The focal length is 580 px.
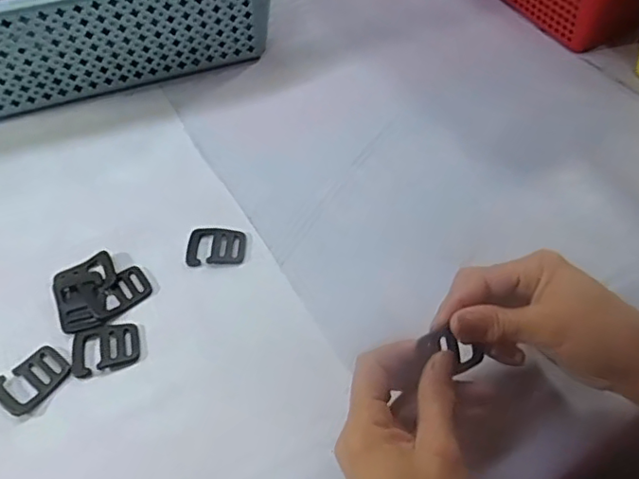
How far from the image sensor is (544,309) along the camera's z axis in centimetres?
31.2

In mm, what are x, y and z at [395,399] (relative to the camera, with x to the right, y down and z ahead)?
(44, 93, 333)

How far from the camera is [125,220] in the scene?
46.5cm

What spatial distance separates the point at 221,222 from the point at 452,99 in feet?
0.778

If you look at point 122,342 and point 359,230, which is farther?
point 359,230

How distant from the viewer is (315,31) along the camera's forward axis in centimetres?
60.6

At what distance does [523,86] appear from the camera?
53.5 centimetres

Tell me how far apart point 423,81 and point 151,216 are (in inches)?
10.73

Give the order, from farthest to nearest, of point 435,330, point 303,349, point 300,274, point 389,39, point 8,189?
point 389,39 → point 8,189 → point 300,274 → point 303,349 → point 435,330

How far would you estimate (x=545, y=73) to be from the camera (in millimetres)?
546

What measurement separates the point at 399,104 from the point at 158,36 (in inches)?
8.69

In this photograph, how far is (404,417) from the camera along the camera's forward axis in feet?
1.064

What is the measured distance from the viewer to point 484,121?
1.679ft

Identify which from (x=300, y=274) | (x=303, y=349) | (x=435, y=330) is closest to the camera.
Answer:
(x=435, y=330)

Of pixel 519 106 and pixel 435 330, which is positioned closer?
pixel 435 330

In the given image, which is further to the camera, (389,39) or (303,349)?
(389,39)

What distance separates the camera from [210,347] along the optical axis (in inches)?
15.30

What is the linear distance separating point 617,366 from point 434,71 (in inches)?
13.21

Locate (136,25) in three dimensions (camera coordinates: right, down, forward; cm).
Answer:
(-15.4, -18.1, 49.5)

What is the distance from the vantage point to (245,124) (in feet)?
1.713

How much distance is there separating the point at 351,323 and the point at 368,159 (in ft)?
0.506

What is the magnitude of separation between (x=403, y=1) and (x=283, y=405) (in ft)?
1.503

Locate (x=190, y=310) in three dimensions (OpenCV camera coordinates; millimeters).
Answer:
(-90, 50, 408)
